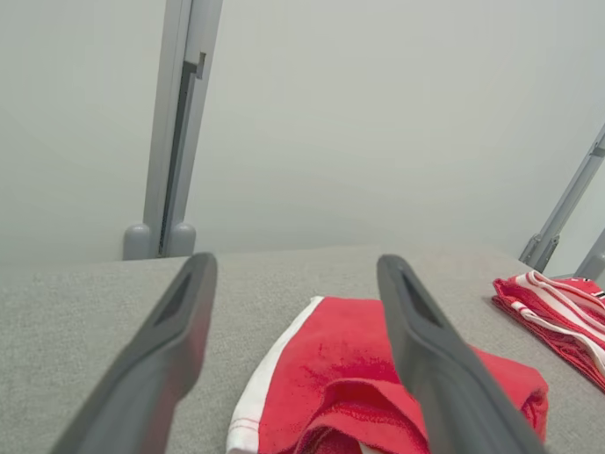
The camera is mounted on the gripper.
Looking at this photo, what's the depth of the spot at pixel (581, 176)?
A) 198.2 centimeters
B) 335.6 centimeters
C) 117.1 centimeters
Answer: C
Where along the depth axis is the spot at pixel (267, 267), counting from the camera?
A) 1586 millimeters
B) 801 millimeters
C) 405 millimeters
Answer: C
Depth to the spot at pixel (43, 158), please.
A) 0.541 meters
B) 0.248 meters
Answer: A
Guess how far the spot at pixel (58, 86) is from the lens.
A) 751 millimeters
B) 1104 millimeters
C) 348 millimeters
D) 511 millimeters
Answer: D
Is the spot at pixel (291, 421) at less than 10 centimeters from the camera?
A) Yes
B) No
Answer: B
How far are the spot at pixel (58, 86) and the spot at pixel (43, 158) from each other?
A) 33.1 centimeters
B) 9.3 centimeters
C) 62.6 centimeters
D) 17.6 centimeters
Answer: B
